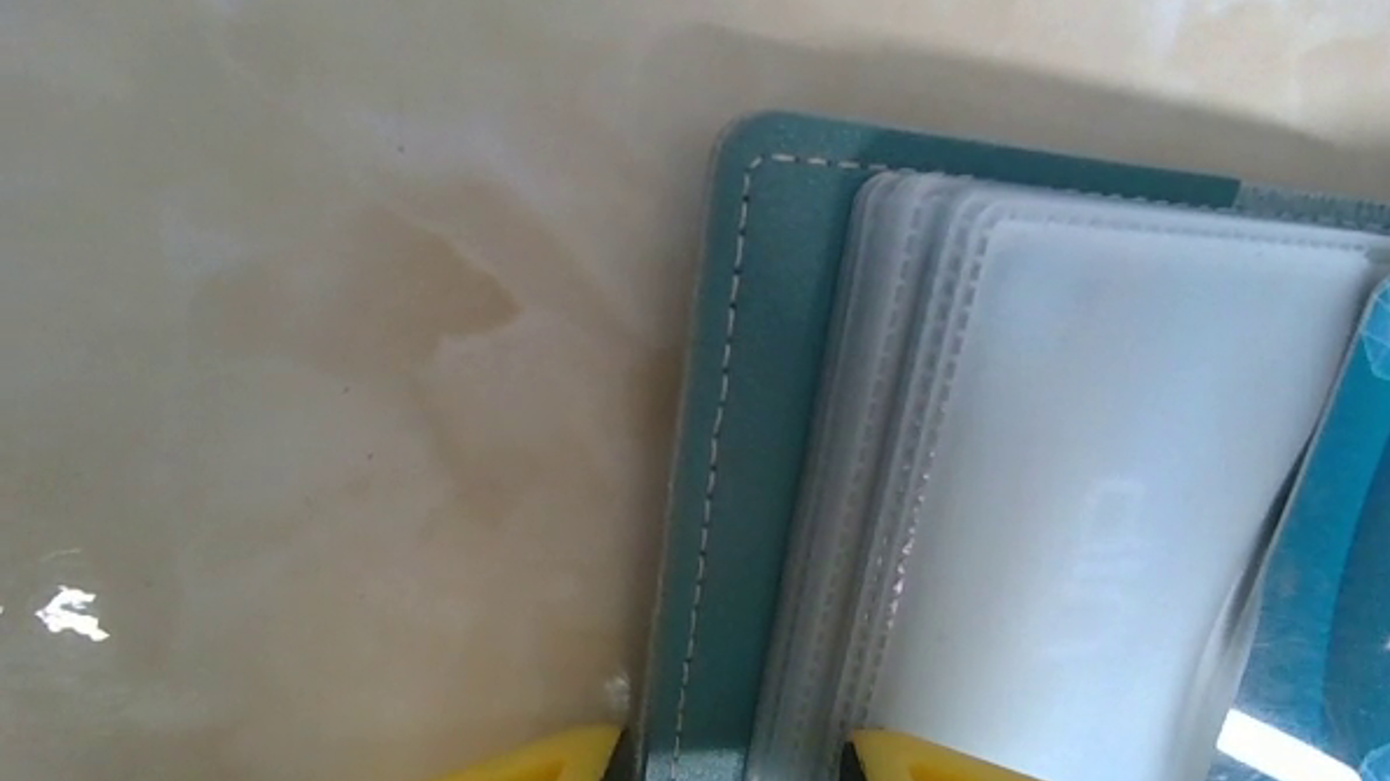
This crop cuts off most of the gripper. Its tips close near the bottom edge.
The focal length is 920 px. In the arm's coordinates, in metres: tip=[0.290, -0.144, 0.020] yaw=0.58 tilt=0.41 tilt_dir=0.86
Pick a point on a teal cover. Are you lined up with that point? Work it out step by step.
Teal cover: pixel (696, 572)
Going straight down, the gripper lands at: (738, 771)
Gap right in the picture ≈ -0.004 m
Gap up in the picture ≈ 0.023 m
Picture right, in the arm's axes = (cos(yaw), sin(yaw)) = (cos(0.58), sin(0.58)) = (0.836, 0.548)
Picture up, in the arm's axes = (-sin(yaw), cos(yaw)) = (-0.548, 0.836)
Move = gap right * picture right + gap up * picture up = -0.004 * (0.836, 0.548) + 0.023 * (-0.548, 0.836) = (-0.016, 0.017) m
Target = tip + move = (0.290, -0.144) + (-0.016, 0.017) = (0.274, -0.127) m
Length of the move = sqrt((-0.016)^2 + 0.017^2) = 0.023 m
Lined up (within 0.02 m)? 0.023 >= 0.02, so no
